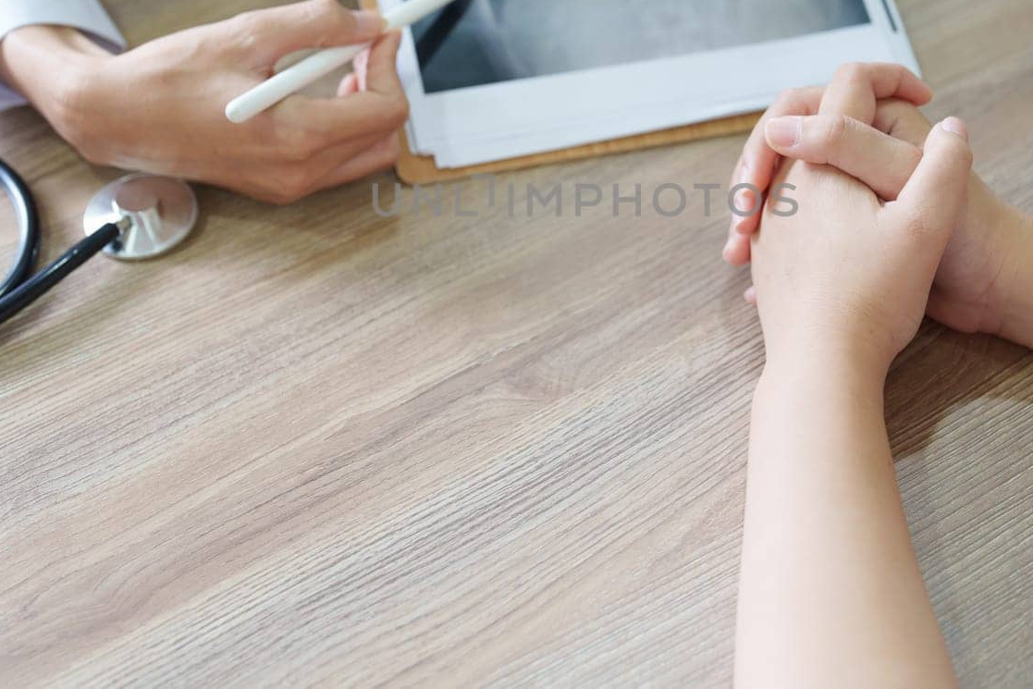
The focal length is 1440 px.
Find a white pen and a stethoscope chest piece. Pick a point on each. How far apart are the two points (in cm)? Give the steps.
White pen: at (349, 52), depth ~ 59.6 cm
Stethoscope chest piece: at (144, 215), depth ~ 58.8 cm
Offset in the image plane ~ 10.6 cm
Depth offset = 59.6 - 58.8 = 0.8 cm
Total distance = sqrt(offset in the image plane**2 + depth offset**2) = sqrt(10.6**2 + 0.8**2) = 10.6 cm
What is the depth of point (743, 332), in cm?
55.9
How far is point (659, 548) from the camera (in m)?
0.50
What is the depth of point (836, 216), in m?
0.55
